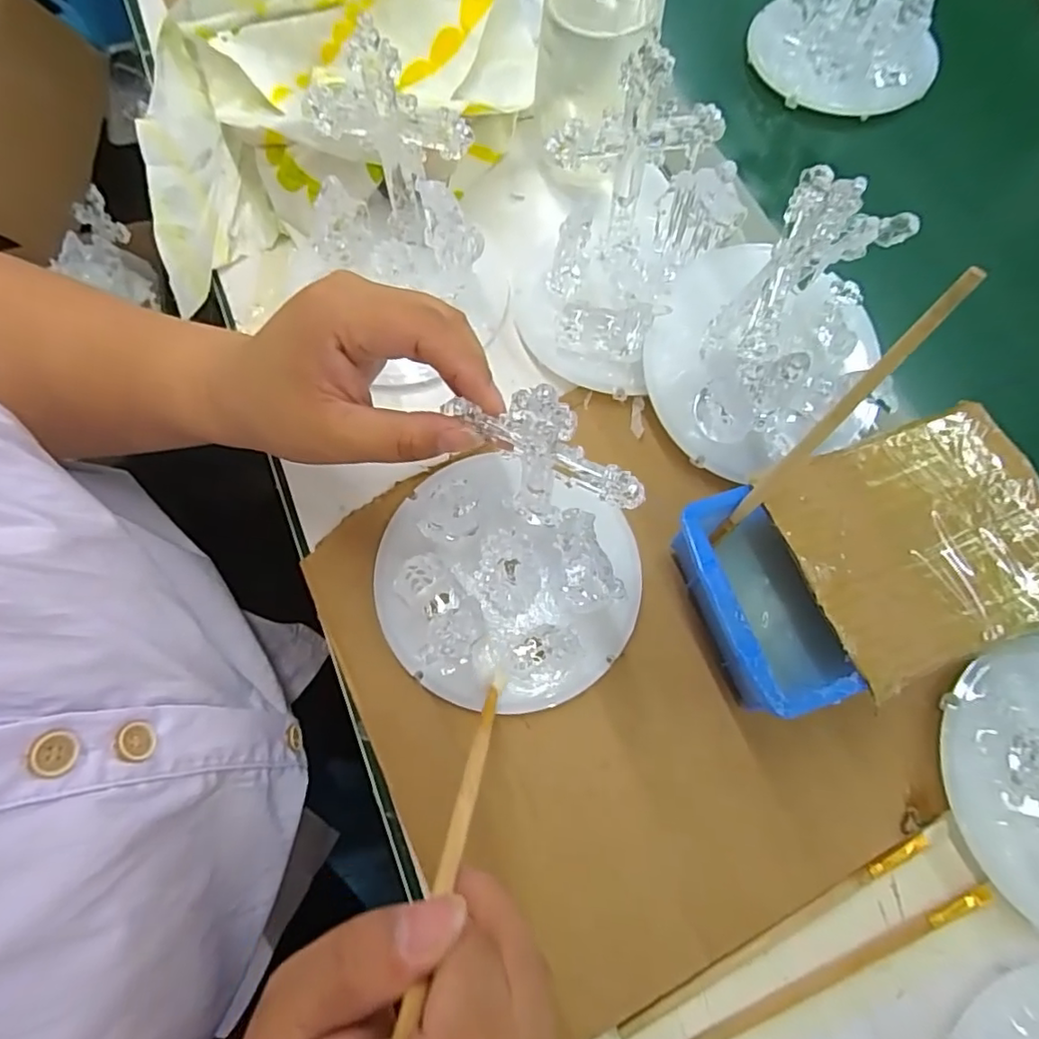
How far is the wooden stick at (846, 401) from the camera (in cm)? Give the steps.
Opposite edges: (982, 269), (711, 542)
True size ~ 14.7 cm
Size in pixels = sqrt((982 - 711)**2 + (542 - 269)**2) = 385 px
Focal length ~ 610 px
Distance = focal length * true size / size in pixels = 610 * 14.7 / 385 = 23.3 cm
